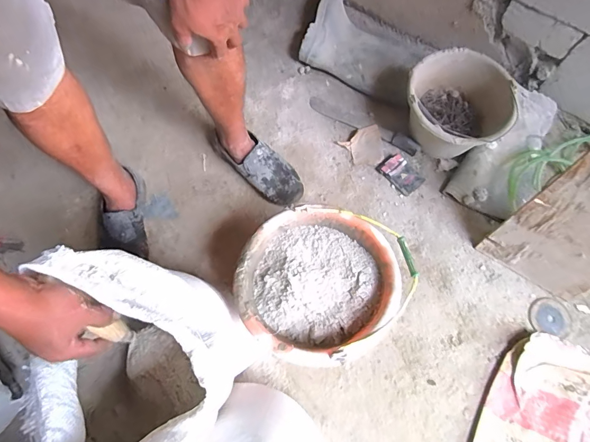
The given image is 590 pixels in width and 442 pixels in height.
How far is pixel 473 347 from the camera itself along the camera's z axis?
2.637 feet

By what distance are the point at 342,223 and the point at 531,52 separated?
0.693 meters

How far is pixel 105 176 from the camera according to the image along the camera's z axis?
2.510ft

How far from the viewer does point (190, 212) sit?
2.981ft

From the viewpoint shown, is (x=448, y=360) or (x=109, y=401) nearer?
(x=109, y=401)

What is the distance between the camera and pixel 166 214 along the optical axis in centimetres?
91.1

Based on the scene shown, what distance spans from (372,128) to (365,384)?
2.027ft

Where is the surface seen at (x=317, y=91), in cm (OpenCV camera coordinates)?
(6.3, -36.1, 105.1)

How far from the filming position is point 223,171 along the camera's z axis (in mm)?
956

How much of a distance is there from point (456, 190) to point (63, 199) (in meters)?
0.960

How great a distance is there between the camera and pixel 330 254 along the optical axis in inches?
28.46

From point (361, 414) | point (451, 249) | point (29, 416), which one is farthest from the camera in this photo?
point (451, 249)

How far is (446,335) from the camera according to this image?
81.5cm

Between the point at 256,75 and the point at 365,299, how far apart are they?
0.692 meters

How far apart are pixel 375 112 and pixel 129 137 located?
65.0 centimetres

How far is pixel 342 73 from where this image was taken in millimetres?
1037

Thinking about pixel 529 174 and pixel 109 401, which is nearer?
pixel 109 401

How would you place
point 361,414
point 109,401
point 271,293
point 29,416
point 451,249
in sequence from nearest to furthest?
point 29,416 < point 109,401 < point 271,293 < point 361,414 < point 451,249

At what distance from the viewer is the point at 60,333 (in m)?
0.392

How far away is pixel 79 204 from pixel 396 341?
0.807m

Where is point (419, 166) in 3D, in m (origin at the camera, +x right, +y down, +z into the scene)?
(0.317, -0.138, 0.964)

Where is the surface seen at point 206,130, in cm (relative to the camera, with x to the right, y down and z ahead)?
(-23.4, -24.1, 100.4)

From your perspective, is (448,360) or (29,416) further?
(448,360)
